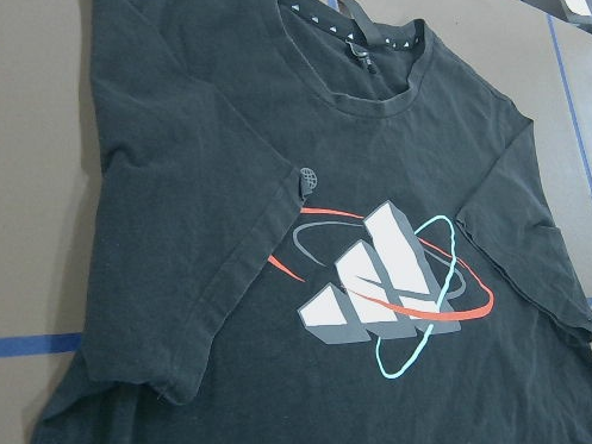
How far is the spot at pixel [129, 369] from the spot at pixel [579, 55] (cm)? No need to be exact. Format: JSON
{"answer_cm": 77}
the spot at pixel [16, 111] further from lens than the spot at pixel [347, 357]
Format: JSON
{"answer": false}
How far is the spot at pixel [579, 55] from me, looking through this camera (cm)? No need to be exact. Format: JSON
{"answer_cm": 79}
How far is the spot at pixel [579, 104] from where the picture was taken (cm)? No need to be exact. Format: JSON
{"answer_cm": 74}
